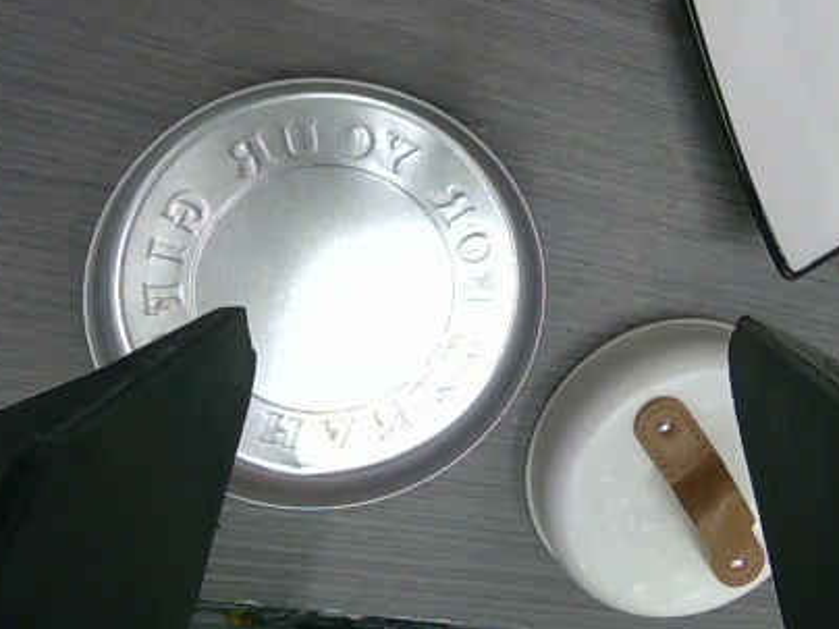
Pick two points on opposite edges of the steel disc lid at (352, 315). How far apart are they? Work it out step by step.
Real size ≈ 14.2 cm
Opposite edges: (164, 133), (481, 439)
Size in the image = sqrt((481 - 164)^2 + (439 - 133)^2) = 441 px
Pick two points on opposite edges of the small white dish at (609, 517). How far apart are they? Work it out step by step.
Real size ≈ 10.0 cm
Opposite edges: (617, 340), (662, 614)
Size in the image = sqrt((662 - 617)^2 + (614 - 340)^2) = 278 px
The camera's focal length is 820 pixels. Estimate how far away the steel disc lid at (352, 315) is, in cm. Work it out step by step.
Distance from the camera = focal length * real size / size in the image = 820 * 14.2 / 441 = 26.4 cm
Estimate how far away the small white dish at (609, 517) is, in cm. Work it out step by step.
Distance from the camera = focal length * real size / size in the image = 820 * 10.0 / 278 = 29.5 cm
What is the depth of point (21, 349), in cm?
24.4
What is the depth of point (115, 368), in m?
0.110
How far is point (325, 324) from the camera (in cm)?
26.3
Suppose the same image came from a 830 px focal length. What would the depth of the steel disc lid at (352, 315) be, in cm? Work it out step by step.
Distance from the camera = focal length * real size / size in the image = 830 * 14.2 / 441 = 26.7 cm
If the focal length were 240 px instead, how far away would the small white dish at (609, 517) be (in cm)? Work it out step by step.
Distance from the camera = focal length * real size / size in the image = 240 * 10.0 / 278 = 8.6 cm
